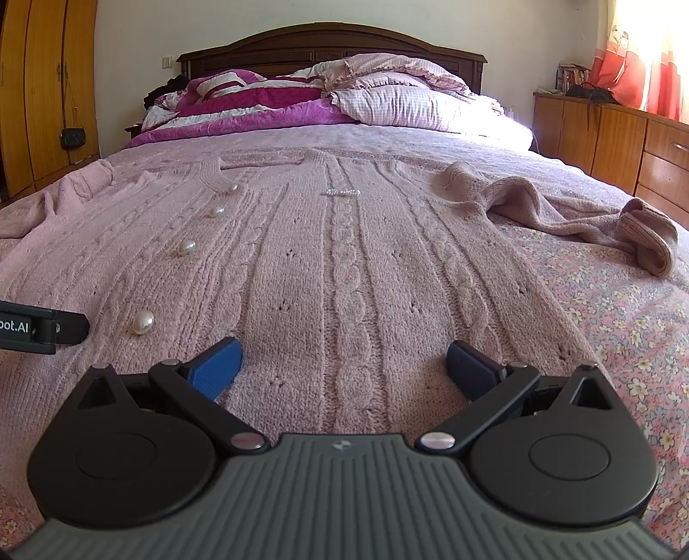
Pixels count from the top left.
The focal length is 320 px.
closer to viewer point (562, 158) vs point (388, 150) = point (388, 150)
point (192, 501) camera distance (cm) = 4.0
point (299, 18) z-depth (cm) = 164.8
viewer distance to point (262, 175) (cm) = 37.6
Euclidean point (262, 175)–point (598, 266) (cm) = 37.0
